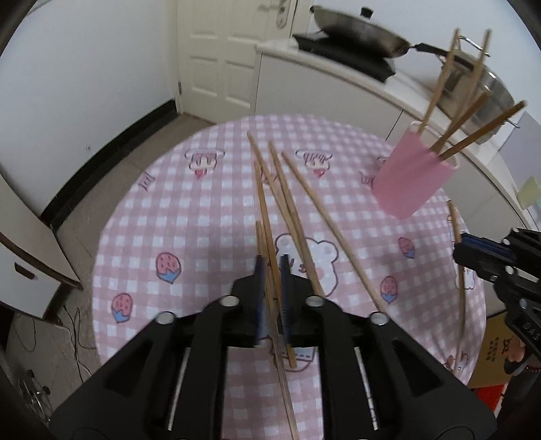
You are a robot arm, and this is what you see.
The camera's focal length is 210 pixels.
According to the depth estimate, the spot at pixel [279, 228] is 9 in from the camera.
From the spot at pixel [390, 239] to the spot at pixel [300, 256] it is 5 in.
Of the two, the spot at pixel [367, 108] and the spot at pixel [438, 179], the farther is the spot at pixel [367, 108].
